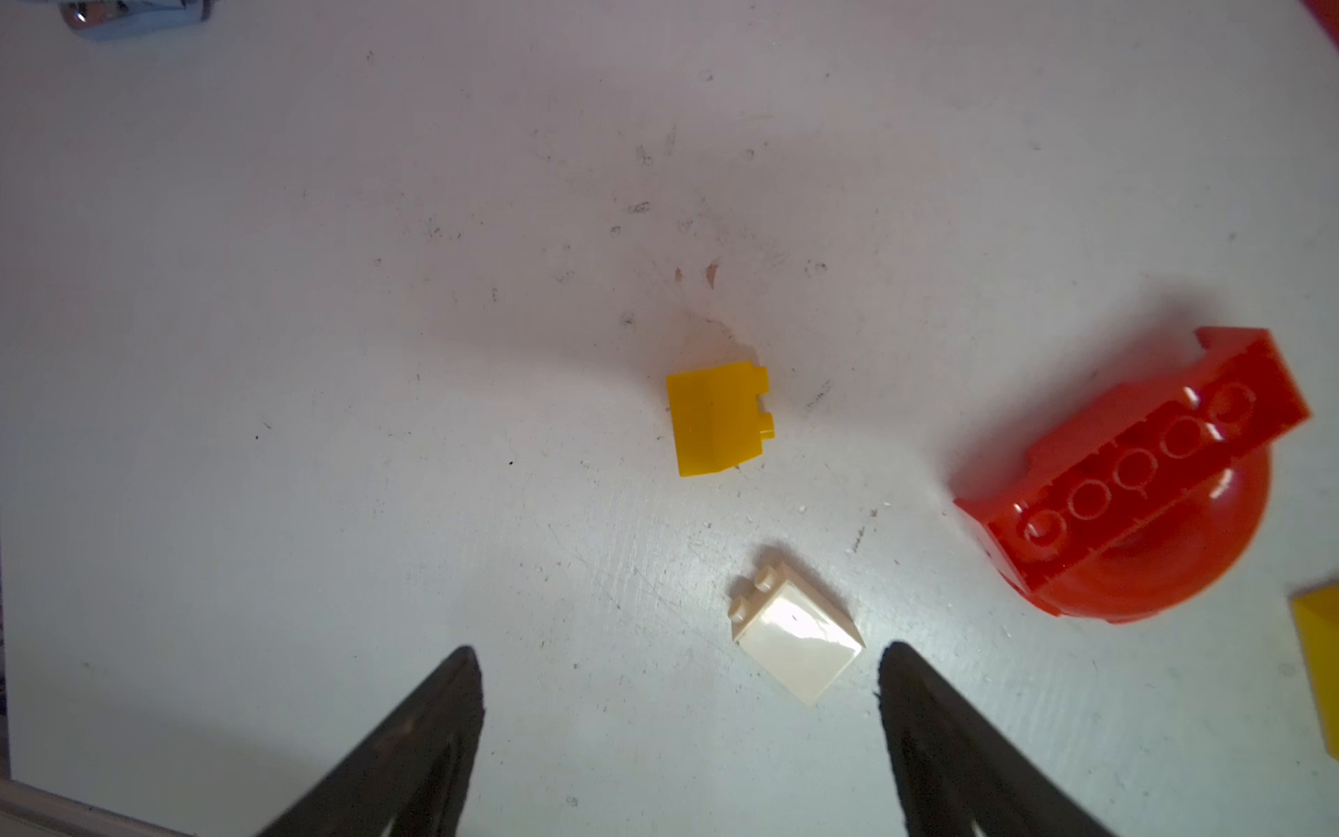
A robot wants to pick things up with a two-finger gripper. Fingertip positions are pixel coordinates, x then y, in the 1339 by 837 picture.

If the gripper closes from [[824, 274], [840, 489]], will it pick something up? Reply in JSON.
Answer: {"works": false, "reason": "misses"}

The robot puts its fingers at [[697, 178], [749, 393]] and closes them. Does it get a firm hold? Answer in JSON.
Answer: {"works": false, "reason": "finger_hits_object"}

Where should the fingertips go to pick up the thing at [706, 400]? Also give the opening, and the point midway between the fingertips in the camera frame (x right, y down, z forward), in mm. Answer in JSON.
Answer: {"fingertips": [[647, 421], [801, 398]], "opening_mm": 56, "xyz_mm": [19, -1, 171]}

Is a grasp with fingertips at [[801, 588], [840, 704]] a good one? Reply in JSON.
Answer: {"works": false, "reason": "finger_hits_object"}

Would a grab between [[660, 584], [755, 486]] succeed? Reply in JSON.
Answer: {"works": false, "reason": "misses"}

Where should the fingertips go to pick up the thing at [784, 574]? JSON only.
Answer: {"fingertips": [[743, 672], [837, 570]]}

